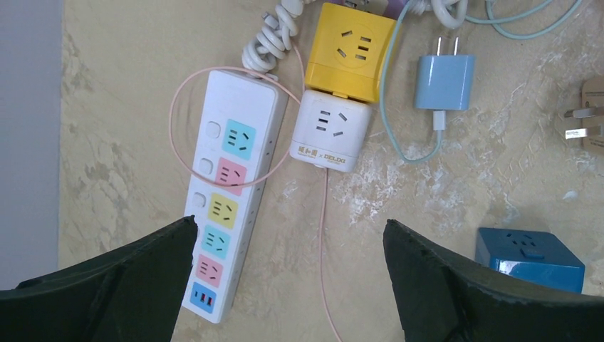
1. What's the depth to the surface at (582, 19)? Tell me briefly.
22.6 cm.
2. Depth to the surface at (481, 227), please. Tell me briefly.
That's 28.2 cm.
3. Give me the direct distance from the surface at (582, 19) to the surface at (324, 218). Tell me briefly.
Somewhere around 27.0 cm.
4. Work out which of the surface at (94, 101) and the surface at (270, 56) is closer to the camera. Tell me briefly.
Should be the surface at (270, 56).
